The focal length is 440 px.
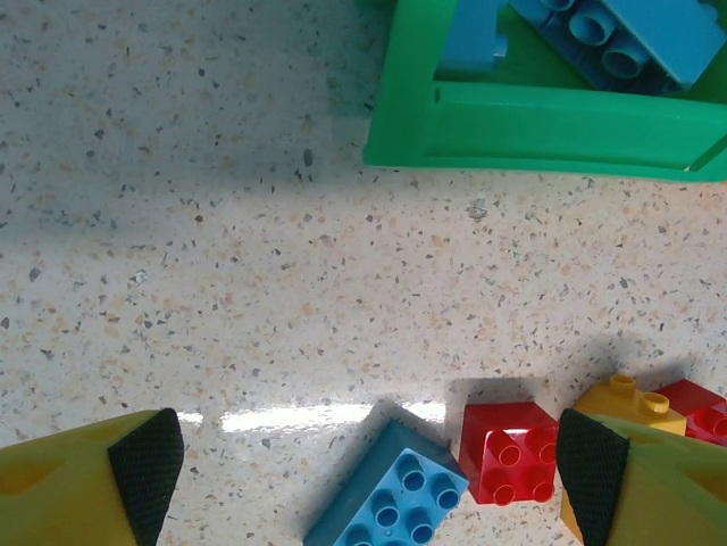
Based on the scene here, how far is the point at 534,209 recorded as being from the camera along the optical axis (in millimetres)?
167

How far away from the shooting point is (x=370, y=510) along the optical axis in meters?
0.158

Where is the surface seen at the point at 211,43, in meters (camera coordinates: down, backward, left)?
(-0.071, -0.136, 0.047)

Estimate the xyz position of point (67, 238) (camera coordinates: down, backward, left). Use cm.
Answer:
(-1.1, -13.9, 9.4)

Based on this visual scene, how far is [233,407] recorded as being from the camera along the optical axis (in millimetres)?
160

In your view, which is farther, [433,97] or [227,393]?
[227,393]

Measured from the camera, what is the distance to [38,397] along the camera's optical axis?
147mm

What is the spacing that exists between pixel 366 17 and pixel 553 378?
15.4cm

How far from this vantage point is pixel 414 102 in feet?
0.344

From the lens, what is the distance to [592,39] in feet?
0.455

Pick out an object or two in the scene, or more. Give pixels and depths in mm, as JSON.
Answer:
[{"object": "blue brick", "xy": [392, 501], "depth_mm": 156}, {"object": "yellow-orange brick", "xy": [619, 398], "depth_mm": 175}, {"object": "red brick", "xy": [510, 449], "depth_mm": 161}]

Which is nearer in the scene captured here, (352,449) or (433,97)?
(433,97)

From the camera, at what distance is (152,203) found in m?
0.142

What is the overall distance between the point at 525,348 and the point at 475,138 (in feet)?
0.314

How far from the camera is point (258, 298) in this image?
6.07 inches

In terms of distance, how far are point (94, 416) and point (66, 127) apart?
0.315 feet

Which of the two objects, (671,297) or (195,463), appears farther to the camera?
(671,297)

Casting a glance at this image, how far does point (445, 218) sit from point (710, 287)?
0.126 m
